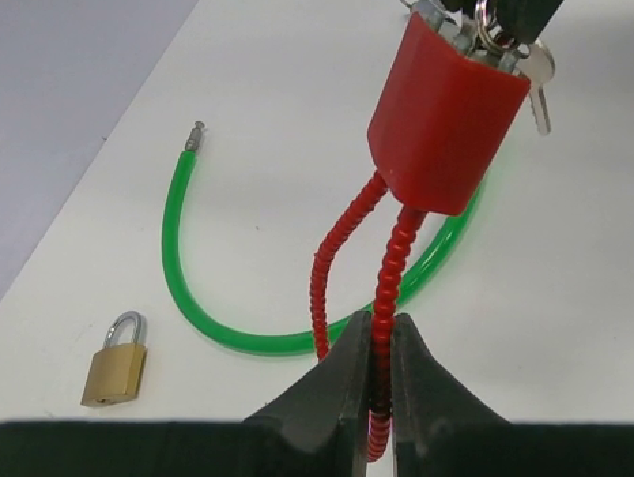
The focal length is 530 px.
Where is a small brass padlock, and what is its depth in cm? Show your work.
Pixel: (116, 365)
Edge pixels: (107, 404), (132, 311)
Span in the image = sqrt((132 - 107)**2 + (404 - 311)**2) = 96 px
Physical span ~ 7.3 cm
Distance = focal length * physical span / span in the image = 530 * 7.3 / 96 = 40.3 cm
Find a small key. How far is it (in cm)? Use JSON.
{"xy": [540, 66], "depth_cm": 9.7}
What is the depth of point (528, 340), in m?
0.263
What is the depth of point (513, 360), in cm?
26.2
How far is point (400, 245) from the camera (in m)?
0.110
